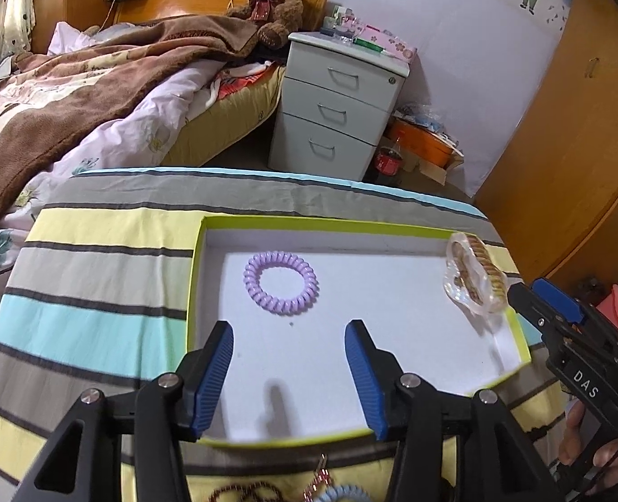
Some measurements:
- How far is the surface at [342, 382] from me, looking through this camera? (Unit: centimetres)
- Approx. 17 cm.
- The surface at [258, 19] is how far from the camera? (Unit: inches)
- Approx. 30 in.
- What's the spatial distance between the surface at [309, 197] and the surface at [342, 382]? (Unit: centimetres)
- Approx. 18 cm.
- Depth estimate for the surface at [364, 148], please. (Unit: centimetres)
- Approx. 93 cm.
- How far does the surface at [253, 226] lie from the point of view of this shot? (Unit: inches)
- Approx. 8 in.
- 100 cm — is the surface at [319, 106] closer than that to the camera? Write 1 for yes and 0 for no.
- 1
